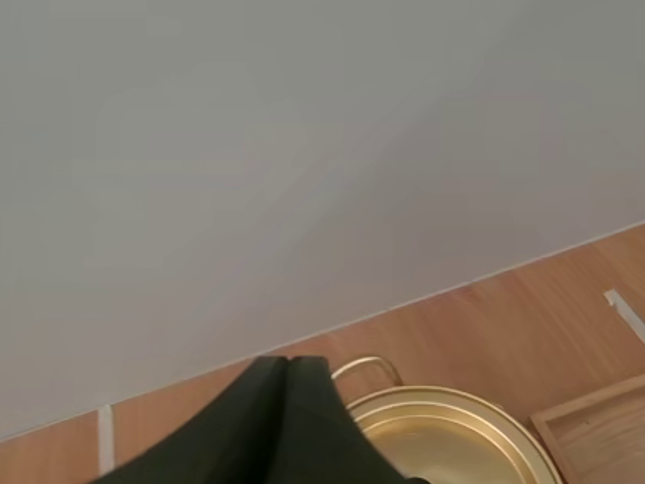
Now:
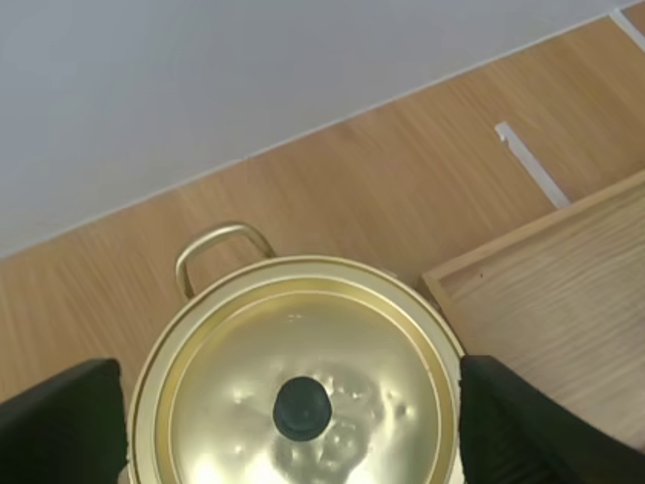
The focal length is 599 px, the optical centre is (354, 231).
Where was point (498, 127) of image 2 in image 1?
[607, 294]
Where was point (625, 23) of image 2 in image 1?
out of view
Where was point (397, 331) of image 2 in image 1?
[502, 456]
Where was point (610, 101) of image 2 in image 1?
out of view
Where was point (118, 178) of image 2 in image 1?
[286, 319]
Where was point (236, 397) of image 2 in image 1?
out of view
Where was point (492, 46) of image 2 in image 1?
[601, 225]
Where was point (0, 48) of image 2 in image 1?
[226, 220]
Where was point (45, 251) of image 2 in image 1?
[224, 374]
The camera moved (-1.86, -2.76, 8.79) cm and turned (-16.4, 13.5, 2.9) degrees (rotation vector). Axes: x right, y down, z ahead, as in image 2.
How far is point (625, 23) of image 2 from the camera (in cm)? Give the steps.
In image 1: out of view, so can't triangulate
Depth by eye ~ 52.4 cm
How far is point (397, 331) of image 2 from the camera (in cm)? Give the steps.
In image 1: (502, 456)
Lens distortion: small
With the camera's turn undone = (502, 456) rotated by (16.4, -13.5, -2.9) degrees = (359, 267)
Shift in y = 267 - 331 = -64 px
Pixels from centre = 267 - 231 = 36 px
Depth = (focal length * move down - pixels from centre * move ahead) / shift = (599 * (-2.76) - 36 * 8.79) / (-64) = (-1653.24 - 316.44) / (-64) = -1969.68 / (-64) = 30.8 cm
